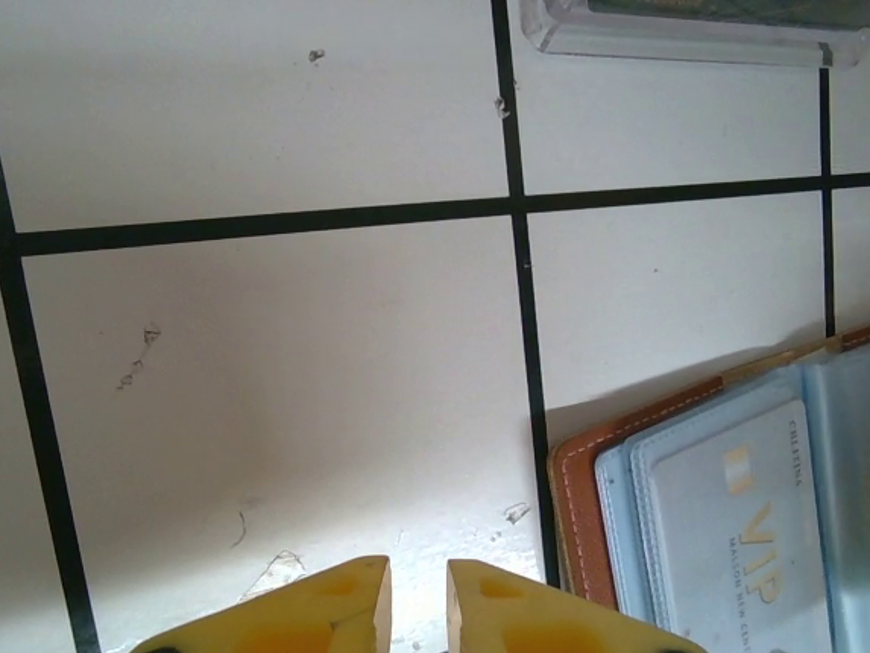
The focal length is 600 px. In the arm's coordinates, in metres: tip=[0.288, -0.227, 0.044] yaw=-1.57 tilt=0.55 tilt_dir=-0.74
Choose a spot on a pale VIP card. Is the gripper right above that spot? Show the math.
Pale VIP card: pixel (738, 570)
Going straight down, the gripper lands at: (353, 520)
Offset right in the image ≈ 0.098 m
Offset up in the image ≈ -0.022 m
Image right, in the arm's axes = (cos(yaw), sin(yaw)) = (cos(-1.57), sin(-1.57)) = (0.001, -1.000)
Image up, in the arm's axes = (-sin(yaw), cos(yaw)) = (1.000, 0.001)
Move = offset right × image right + offset up × image up = 0.098 × (0.001, -1.000) + (-0.022) × (1.000, 0.001) = (-0.022, -0.098) m
Target = tip + move = (0.288, -0.227) + (-0.022, -0.098) = (0.266, -0.325) m
Distance to move = √((-0.022)² + (-0.098)²) = 0.100 m
Lined up (within 0.02 m)? 0.100 ≥ 0.02, so no
